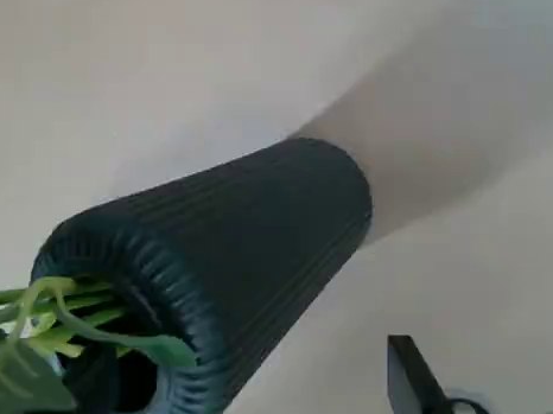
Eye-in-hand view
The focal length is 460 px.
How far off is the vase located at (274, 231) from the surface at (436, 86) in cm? 15.3 centimeters
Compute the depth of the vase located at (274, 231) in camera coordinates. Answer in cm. 19.6 centimeters
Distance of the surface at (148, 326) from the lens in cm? 15.5 centimeters
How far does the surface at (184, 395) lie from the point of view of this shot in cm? 15.6 centimeters
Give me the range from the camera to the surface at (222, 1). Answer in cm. 31.5 centimeters
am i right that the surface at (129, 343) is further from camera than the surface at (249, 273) Nope
